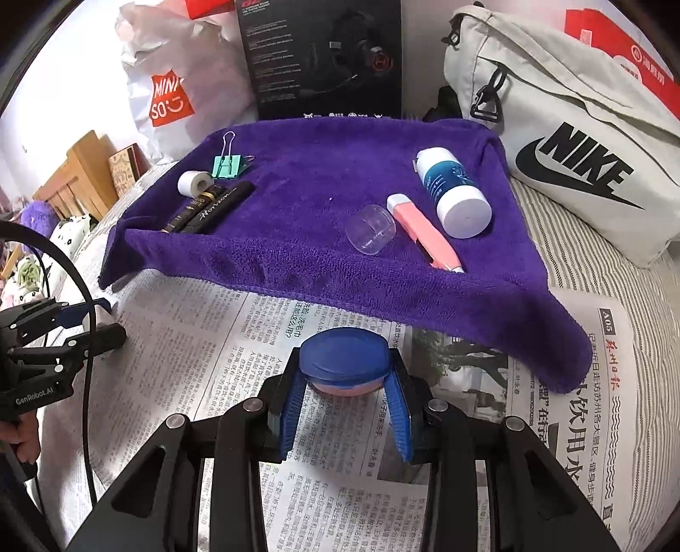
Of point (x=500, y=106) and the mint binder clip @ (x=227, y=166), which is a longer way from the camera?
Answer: Farther: the mint binder clip @ (x=227, y=166)
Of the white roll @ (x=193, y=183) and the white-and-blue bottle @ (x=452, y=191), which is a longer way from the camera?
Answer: Farther: the white roll
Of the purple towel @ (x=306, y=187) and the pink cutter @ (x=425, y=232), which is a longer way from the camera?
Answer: Farther: the purple towel
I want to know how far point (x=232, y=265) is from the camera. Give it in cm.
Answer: About 13.9 cm from the camera.
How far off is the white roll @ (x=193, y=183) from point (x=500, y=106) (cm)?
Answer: Straight line: 30.2 cm.
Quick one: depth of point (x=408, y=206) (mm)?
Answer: It's about 172 mm away.
